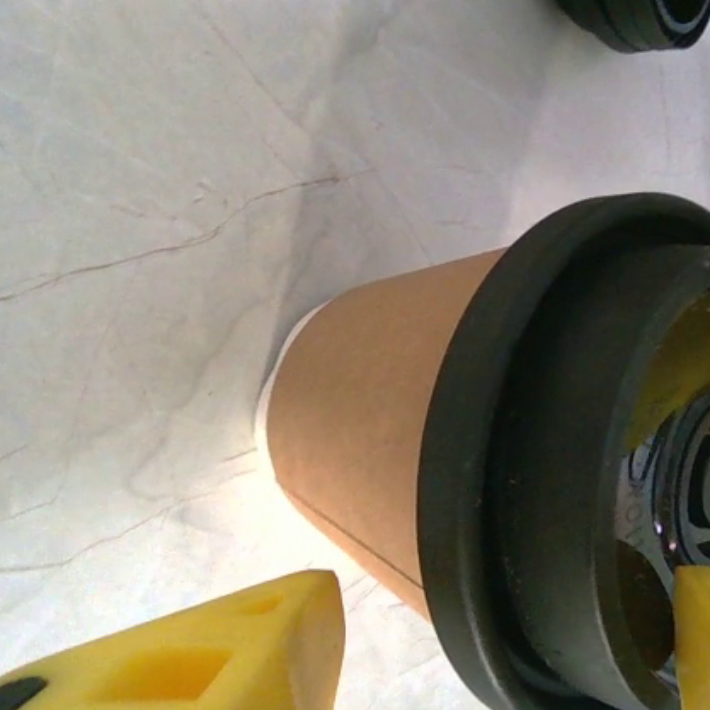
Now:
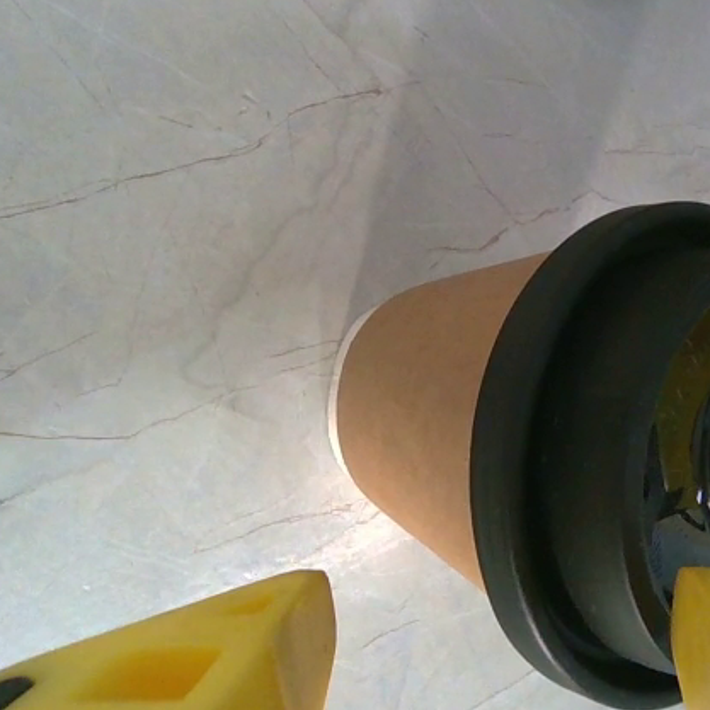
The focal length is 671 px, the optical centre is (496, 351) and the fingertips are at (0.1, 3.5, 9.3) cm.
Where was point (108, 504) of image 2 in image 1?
[34, 646]
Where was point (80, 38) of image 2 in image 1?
[23, 121]
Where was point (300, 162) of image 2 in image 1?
[257, 252]
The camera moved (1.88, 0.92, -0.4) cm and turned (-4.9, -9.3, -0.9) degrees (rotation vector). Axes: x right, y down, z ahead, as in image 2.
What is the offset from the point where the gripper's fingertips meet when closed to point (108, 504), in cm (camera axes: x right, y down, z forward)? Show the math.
Match in image 1: (34, 646)
Lens distortion: small
Corrected for the turn = (34, 646) rotated by (4.9, 9.3, 0.9) degrees = (187, 552)
Parallax in x = 187 - 108 = 79 px
Pixels from centre = 187 - 496 = -309 px
Depth = (focal length * move right - pixels from centre * move ahead) / parallax = (671 * 1.88 - (-309) * (-0.4)) / 79 = (1261.48 - 123.6) / 79 = 1137.88 / 79 = 14.4 cm
Right of the camera = (x - centre x) * depth / focal length = (108 - 496) * 14.4 / 671 = -8.3 cm
Down from the camera = (y - centre y) * depth / focal length = (504 - 351) * 14.4 / 671 = 3.3 cm
Offset = (right, down, depth) - fingertips = (-8.3, 3.3, 14.4) - (0.1, 3.5, 9.3) = (-8.4, -0.2, 5.1) cm
Would closing now pinch that exact spot? no
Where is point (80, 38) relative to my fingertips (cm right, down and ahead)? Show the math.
Match in image 1: (23, 121)
Lens distortion: small
Corrected for the turn = (23, 121) rotated by (4.9, 9.3, 0.9) degrees = (162, 74)
Parallax in x = 162 - 80 = 82 px
Pixels from centre = 162 - 496 = -334 px
Depth = (focal length * move right - pixels from centre * move ahead) / parallax = (671 * 1.88 - (-334) * (-0.4)) / 82 = (1261.48 - 133.6) / 82 = 1127.88 / 82 = 13.8 cm
Right of the camera ≈ -8.7 cm
Down from the camera ≈ -6.5 cm
Offset = (right, down, depth) - fingertips = (-8.7, -6.5, 13.8) - (0.1, 3.5, 9.3) = (-8.8, -10.0, 4.5) cm
Would closing now pinch that exact spot? no
